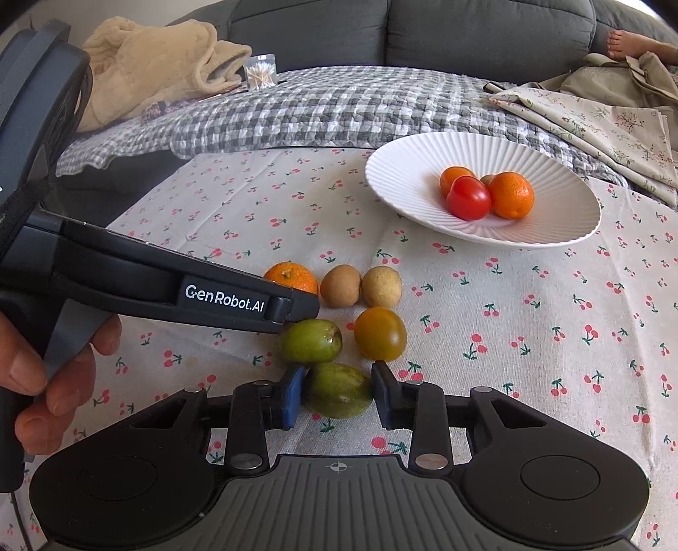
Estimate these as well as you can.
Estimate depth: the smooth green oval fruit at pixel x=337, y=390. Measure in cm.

12.3

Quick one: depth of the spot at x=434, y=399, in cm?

8.4

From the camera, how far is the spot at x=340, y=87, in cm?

43.6

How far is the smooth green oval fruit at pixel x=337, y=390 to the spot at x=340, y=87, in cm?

48.7

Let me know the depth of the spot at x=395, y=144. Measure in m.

0.301

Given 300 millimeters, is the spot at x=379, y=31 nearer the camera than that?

no

